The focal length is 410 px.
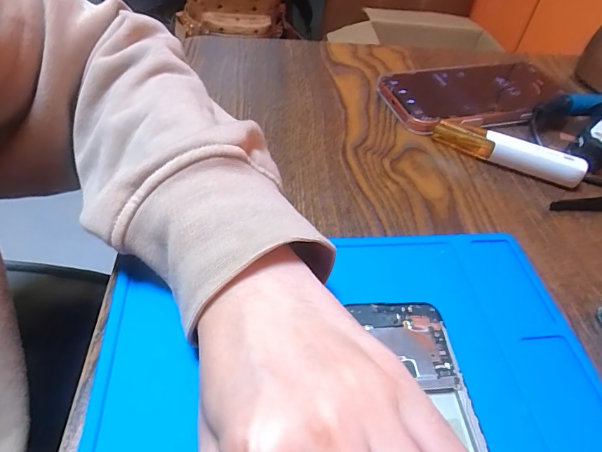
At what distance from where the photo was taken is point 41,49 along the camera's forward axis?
0.241 m

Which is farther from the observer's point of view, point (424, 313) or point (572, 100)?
point (572, 100)

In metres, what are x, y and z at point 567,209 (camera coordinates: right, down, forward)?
(0.180, -0.011, 0.279)

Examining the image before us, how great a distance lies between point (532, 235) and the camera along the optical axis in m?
0.263

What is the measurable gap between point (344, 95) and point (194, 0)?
66.9 centimetres

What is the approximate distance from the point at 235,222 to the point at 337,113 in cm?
19.6

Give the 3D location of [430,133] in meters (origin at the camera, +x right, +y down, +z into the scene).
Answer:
(0.102, -0.073, 0.325)

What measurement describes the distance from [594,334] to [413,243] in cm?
10.2

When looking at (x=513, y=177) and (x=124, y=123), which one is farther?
(x=513, y=177)

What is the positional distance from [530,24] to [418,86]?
52.55 inches

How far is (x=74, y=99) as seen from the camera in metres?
0.262

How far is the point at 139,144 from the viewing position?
0.224 meters

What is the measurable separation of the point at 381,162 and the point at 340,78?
0.402 ft

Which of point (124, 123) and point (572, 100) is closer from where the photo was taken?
point (124, 123)

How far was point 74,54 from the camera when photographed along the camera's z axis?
25.0cm

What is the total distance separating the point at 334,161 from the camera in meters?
0.296

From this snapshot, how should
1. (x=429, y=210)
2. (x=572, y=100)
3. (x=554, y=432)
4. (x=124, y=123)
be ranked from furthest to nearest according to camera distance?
(x=572, y=100) > (x=429, y=210) > (x=124, y=123) > (x=554, y=432)

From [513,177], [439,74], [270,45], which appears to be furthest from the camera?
[270,45]

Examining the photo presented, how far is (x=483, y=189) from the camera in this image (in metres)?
0.288

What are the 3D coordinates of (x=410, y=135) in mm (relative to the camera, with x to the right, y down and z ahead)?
(87, -72, 327)

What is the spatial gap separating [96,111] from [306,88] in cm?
17.6

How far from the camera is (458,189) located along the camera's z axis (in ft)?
0.934

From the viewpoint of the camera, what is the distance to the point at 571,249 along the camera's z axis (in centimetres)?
25.6
